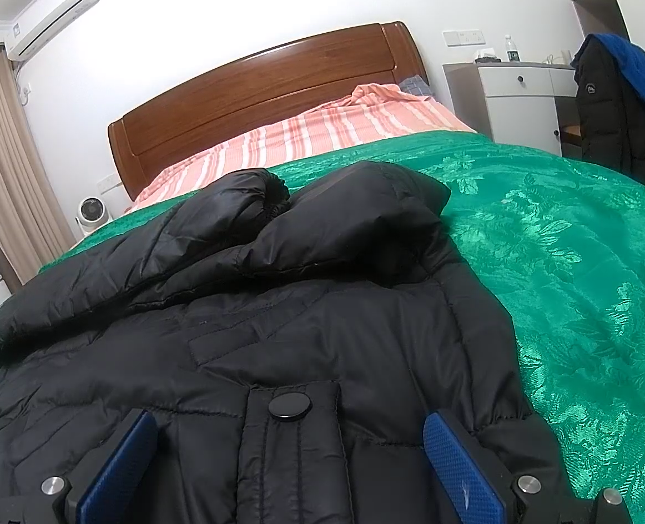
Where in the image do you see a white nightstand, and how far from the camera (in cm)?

column 523, row 96, 133.8 centimeters

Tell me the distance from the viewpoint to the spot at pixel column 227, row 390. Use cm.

I'd say 12.1 centimeters.

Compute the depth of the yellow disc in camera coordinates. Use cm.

I can't see the yellow disc here.

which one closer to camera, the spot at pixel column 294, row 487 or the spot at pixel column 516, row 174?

The spot at pixel column 294, row 487, I think.

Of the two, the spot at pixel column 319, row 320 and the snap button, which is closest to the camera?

The snap button, it seems.

